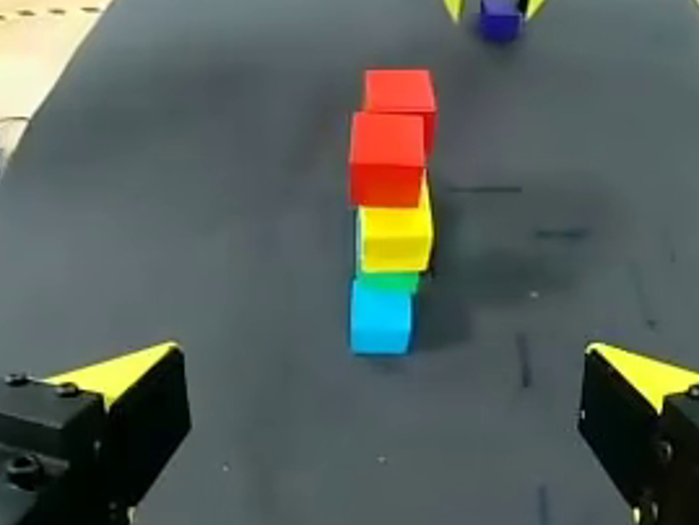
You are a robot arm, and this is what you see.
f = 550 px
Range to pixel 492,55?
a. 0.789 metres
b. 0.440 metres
b.
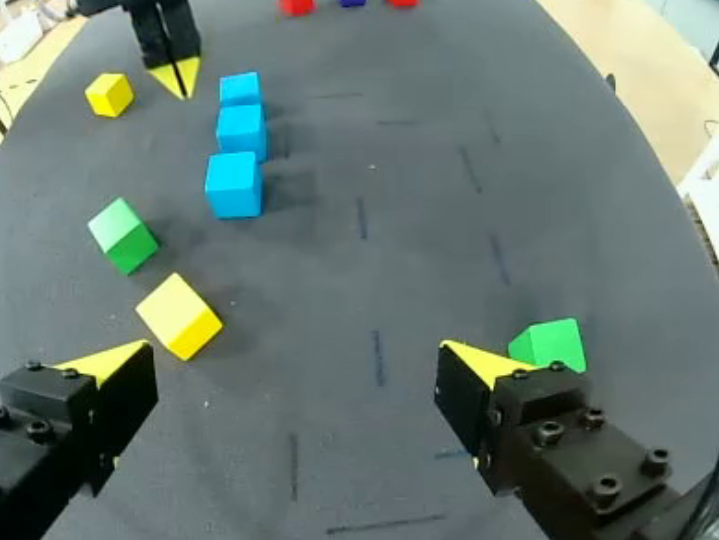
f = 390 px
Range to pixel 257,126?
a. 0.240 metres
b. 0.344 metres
a.
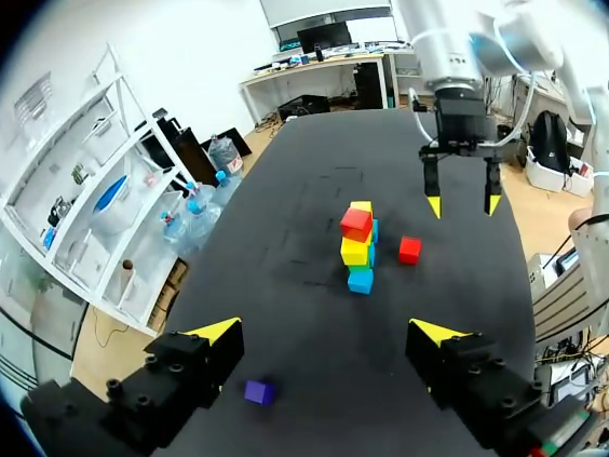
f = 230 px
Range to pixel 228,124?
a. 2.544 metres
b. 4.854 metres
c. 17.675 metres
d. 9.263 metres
a.
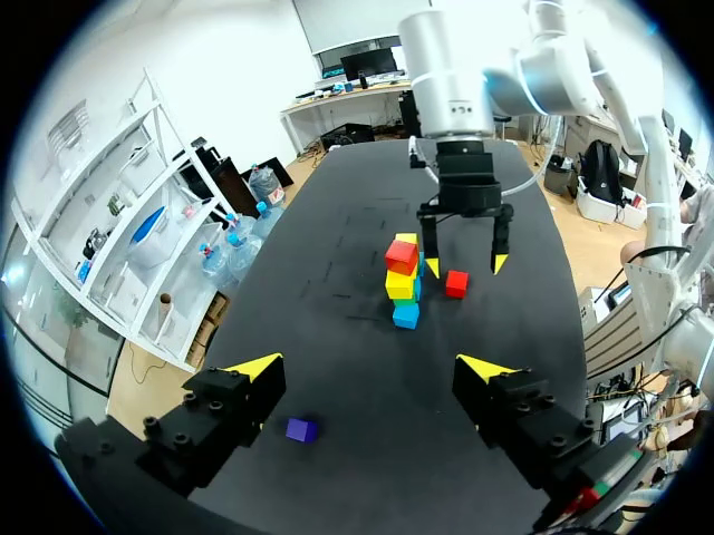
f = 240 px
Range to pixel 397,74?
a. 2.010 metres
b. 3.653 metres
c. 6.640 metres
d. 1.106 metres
a.
